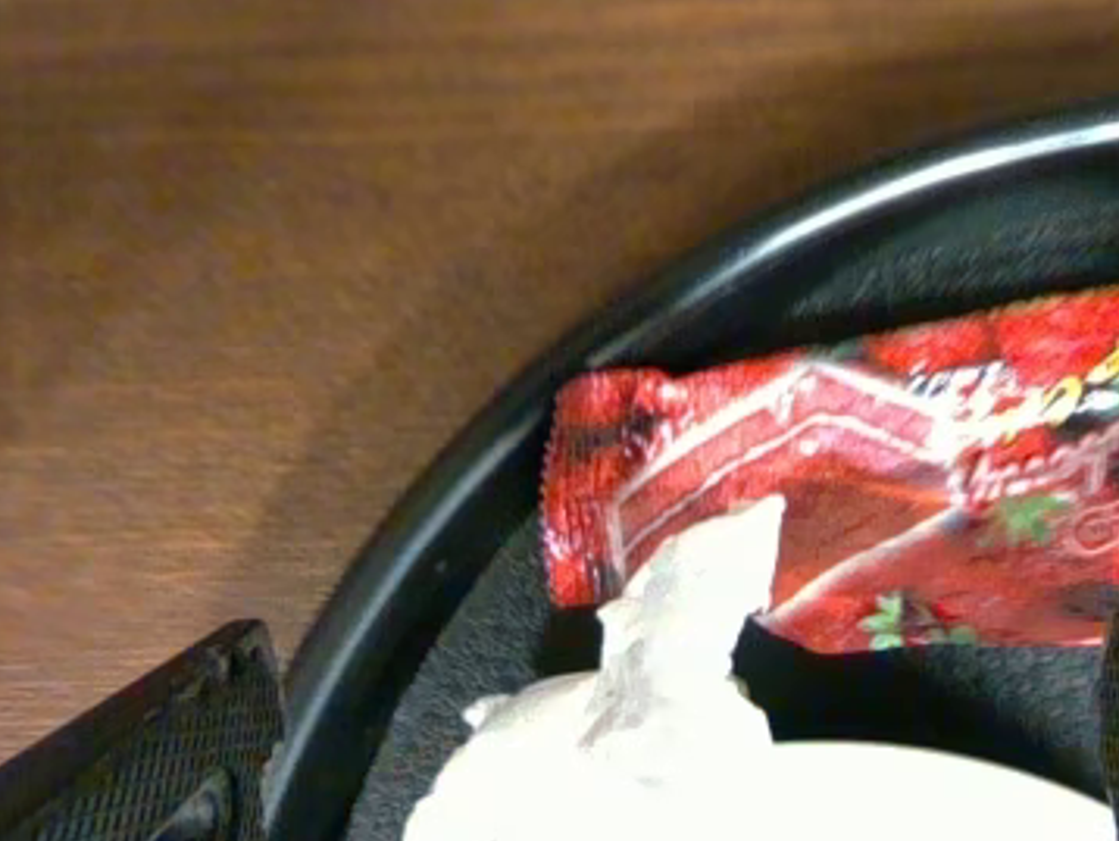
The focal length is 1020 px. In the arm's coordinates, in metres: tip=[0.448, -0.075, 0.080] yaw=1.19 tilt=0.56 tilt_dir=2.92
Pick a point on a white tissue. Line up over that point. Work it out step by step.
White tissue: pixel (592, 783)
Where the gripper would land: (728, 568)
Gap right in the picture: about -0.021 m
Gap up in the picture: about -0.032 m
Picture right, in the arm's axes = (cos(yaw), sin(yaw)) = (cos(1.19), sin(1.19)) = (0.372, 0.928)
Picture up, in the arm's axes = (-sin(yaw), cos(yaw)) = (-0.928, 0.372)
Move = gap right * picture right + gap up * picture up = -0.021 * (0.372, 0.928) + (-0.032) * (-0.928, 0.372) = (0.022, -0.031) m
New position = tip + move = (0.448, -0.075) + (0.022, -0.031) = (0.470, -0.106) m
Distance to move = sqrt(0.022^2 + (-0.031)^2) = 0.038 m
Lined up before the move (within 0.02 m)? 0.038 >= 0.02, so no
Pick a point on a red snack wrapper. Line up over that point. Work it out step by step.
Red snack wrapper: pixel (1073, 454)
Where the gripper would land: (728, 568)
Gap right in the picture: about 0.054 m
Gap up in the picture: about 0.018 m
Picture right, in the arm's axes = (cos(yaw), sin(yaw)) = (cos(1.19), sin(1.19)) = (0.372, 0.928)
Picture up, in the arm's axes = (-sin(yaw), cos(yaw)) = (-0.928, 0.372)
Move = gap right * picture right + gap up * picture up = 0.054 * (0.372, 0.928) + 0.018 * (-0.928, 0.372) = (0.003, 0.057) m
New position = tip + move = (0.448, -0.075) + (0.003, 0.057) = (0.451, -0.018) m
Distance to move = sqrt(0.003^2 + 0.057^2) = 0.057 m
Lined up before the move (within 0.02 m)? 0.057 >= 0.02, so no
